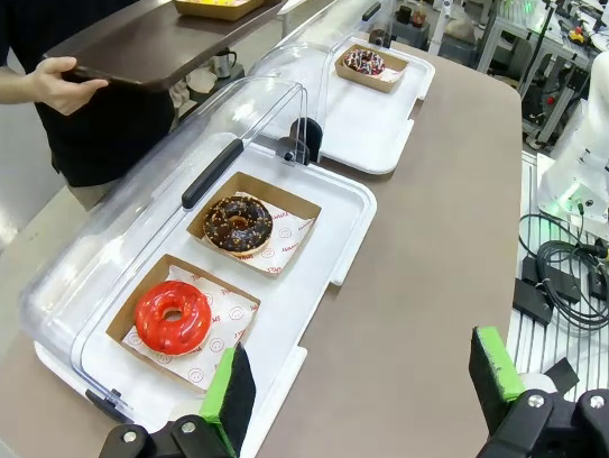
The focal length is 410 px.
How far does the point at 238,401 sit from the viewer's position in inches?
4.80

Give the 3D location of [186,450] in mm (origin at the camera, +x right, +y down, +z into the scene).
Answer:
(-30, 55, 88)

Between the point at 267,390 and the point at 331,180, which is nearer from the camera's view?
the point at 267,390

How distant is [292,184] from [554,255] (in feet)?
2.010

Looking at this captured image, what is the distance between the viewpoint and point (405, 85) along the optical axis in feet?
2.804

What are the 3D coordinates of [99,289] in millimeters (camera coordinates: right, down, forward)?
(-167, 49, 299)

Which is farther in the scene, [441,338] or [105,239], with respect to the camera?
[441,338]

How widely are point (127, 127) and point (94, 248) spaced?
0.479 meters

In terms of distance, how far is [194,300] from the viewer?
1.499 ft

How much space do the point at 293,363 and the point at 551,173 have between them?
0.839m

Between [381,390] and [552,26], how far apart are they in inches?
103.43

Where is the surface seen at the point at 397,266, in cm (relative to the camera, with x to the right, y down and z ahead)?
(13.1, 5.3, 56.3)

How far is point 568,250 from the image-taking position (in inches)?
31.22

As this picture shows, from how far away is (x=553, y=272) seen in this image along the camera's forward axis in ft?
2.433

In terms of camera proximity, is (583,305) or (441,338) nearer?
(441,338)

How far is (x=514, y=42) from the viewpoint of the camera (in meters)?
2.999

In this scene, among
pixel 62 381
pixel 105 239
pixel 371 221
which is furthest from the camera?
pixel 371 221

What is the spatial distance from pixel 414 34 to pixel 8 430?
3.049m

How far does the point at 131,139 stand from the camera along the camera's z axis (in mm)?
750

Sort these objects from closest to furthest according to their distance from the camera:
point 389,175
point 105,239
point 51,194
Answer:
point 105,239, point 389,175, point 51,194

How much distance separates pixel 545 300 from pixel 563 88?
208.9 centimetres

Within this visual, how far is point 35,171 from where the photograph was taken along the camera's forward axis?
1.774 m

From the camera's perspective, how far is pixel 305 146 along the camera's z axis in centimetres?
59.7
